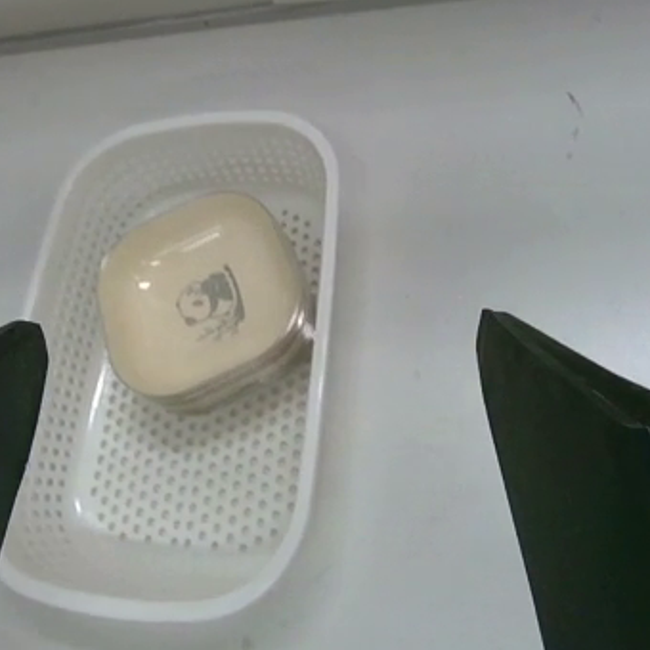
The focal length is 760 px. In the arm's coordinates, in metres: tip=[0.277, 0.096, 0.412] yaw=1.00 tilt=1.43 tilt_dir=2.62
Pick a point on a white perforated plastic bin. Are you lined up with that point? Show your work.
White perforated plastic bin: pixel (153, 515)
Where the gripper would land if lowered straight down: (486, 575)
Gap right in the picture ≈ -0.230 m
Gap up in the picture ≈ 0.052 m
Picture right, in the arm's axes = (cos(yaw), sin(yaw)) = (cos(1.00), sin(1.00)) = (0.540, 0.841)
Picture up, in the arm's axes = (-sin(yaw), cos(yaw)) = (-0.841, 0.540)
Move = gap right * picture right + gap up * picture up = -0.230 * (0.540, 0.841) + 0.052 * (-0.841, 0.540) = (-0.168, -0.165) m
Goal = tip + move = (0.277, 0.096) + (-0.168, -0.165) = (0.109, -0.069) m
Distance to move = sqrt((-0.168)^2 + (-0.165)^2) = 0.235 m
Lined up (within 0.02 m)? 0.235 >= 0.02, so no
